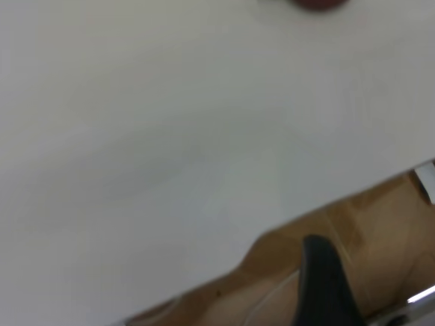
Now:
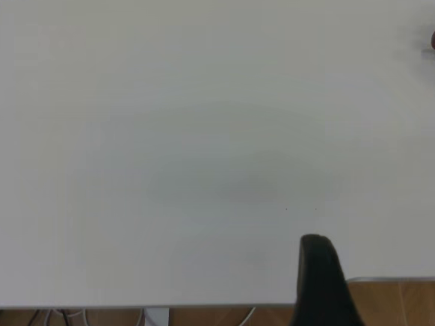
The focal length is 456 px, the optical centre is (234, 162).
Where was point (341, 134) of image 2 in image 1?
[213, 102]
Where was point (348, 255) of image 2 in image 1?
[256, 214]
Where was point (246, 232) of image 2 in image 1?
[158, 231]
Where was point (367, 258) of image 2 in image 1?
[273, 210]
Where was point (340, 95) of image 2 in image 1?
[198, 64]
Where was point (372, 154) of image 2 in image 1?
[246, 112]
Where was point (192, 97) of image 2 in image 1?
[52, 116]
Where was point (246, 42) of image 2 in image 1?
[85, 38]
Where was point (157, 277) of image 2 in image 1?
[88, 309]
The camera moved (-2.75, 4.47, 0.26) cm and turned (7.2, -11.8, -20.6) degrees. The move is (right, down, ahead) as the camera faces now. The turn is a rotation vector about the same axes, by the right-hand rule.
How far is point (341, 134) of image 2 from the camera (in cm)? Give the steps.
Match in image 1: (213, 102)
Lens distortion: small
Without the rotation = (213, 102) rotated by (-7.2, 11.8, 20.6) degrees = (318, 171)
Disparity in y = 171 - 134 = 37 px
Pixels from centre = 171 - 162 = 9 px
Depth = (focal length * move down - pixels from centre * move ahead) / disparity = (456 * 4.47 - 9 * 0.26) / 37 = (2038.32 - 2.34) / 37 = 2035.98 / 37 = 55.0 cm
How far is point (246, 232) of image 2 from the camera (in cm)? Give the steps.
Match in image 1: (158, 231)
Lens distortion: small
Without the rotation = (158, 231) rotated by (-7.2, 11.8, 20.6) degrees = (220, 273)
Disparity in y = 273 - 232 = 41 px
Pixels from centre = 273 - 162 = 111 px
Depth = (focal length * move down - pixels from centre * move ahead) / disparity = (456 * 4.47 - 111 * 0.26) / 41 = (2038.32 - 28.86) / 41 = 2009.46 / 41 = 49.0 cm
